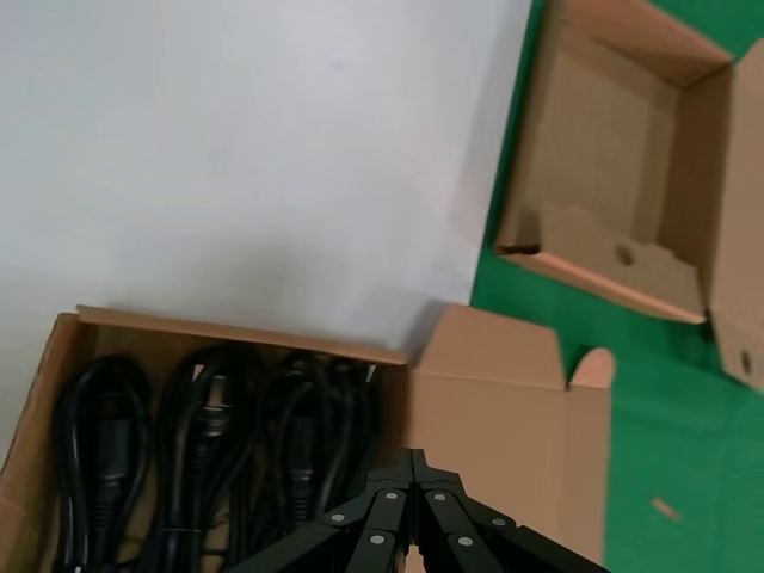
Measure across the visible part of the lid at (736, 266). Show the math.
Real size ≈ 28.1 cm
Edges: (736, 66), (736, 376)
Size in pixels = 376 − 66 = 310 px
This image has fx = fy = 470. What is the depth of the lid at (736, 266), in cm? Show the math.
Distance = focal length × real size / size in pixels = 470 × 28.1 / 310 = 42.6 cm
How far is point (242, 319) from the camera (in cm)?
30.0
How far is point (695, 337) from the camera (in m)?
0.450
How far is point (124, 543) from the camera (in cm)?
25.6
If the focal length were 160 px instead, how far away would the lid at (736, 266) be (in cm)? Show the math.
Distance = focal length × real size / size in pixels = 160 × 28.1 / 310 = 14.5 cm
